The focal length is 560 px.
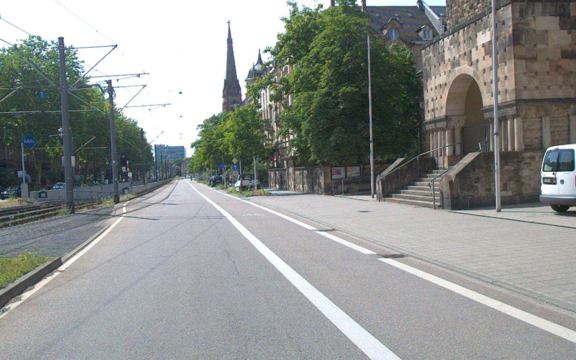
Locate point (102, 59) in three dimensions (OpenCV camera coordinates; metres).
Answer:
(-8.30, -5.12, 24.70)

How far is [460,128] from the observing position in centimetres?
2547

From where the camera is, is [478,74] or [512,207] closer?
[512,207]

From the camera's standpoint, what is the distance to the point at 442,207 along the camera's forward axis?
19.6 metres

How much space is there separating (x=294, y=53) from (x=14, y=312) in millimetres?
35465

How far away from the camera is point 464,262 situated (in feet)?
31.1

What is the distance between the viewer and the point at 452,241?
38.9 feet

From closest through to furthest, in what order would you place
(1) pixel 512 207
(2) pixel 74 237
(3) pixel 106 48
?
(2) pixel 74 237
(1) pixel 512 207
(3) pixel 106 48

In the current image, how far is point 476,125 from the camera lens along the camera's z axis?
943 inches

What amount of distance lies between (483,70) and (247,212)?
34.5ft

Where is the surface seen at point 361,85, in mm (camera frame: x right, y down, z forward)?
(4255, -5261, 32450)

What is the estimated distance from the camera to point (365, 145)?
108 ft

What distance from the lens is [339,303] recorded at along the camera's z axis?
22.6ft

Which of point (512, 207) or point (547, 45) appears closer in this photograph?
point (512, 207)

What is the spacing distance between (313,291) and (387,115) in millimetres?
28761

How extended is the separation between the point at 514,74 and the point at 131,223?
1389 centimetres

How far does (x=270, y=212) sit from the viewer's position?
2275 cm

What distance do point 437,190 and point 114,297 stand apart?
17.0m

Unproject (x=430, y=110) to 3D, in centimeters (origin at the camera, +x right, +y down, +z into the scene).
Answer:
(663, -306, 2602)

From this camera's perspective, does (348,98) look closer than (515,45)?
No

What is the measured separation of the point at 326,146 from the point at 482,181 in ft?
48.9

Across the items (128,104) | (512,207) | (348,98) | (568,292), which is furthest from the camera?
(128,104)

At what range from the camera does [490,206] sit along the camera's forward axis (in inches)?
755
